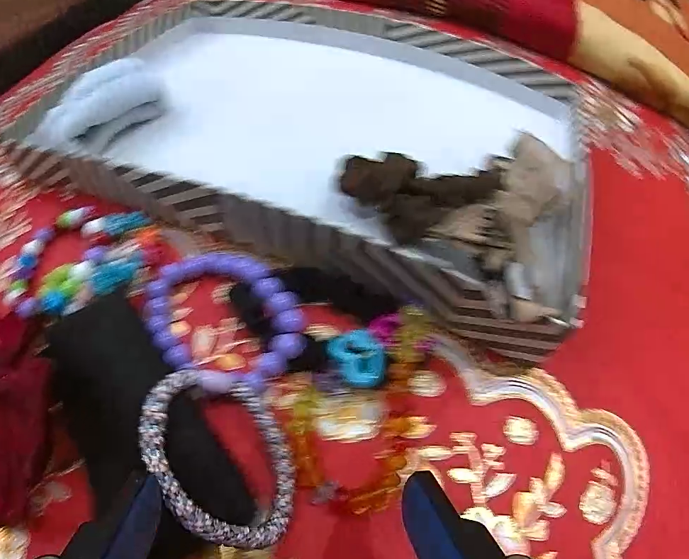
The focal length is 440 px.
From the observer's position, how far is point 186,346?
0.556 feet

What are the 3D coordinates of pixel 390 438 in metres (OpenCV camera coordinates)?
(0.018, 0.058, 0.154)

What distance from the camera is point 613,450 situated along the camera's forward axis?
0.156 metres

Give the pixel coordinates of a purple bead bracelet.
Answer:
[221, 317]

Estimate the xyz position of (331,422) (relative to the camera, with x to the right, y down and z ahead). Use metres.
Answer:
(-0.004, 0.053, 0.156)

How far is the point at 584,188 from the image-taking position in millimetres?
194

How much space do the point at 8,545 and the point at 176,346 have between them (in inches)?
4.50

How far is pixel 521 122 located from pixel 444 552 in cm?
28.6

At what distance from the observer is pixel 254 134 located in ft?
0.820

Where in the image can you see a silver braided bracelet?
(219, 459)

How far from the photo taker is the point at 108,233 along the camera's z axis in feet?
0.623

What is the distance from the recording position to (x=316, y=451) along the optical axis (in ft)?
0.485

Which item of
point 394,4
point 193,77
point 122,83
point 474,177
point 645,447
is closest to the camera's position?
point 645,447

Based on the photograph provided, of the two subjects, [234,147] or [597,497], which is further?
[234,147]

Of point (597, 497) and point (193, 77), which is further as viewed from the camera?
point (193, 77)

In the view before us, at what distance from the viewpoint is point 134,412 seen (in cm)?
12.3

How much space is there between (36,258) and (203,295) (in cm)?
10.3

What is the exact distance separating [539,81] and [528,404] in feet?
0.794

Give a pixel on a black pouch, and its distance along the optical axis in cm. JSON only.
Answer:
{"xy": [122, 375], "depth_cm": 13.3}

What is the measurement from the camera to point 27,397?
0.400 ft
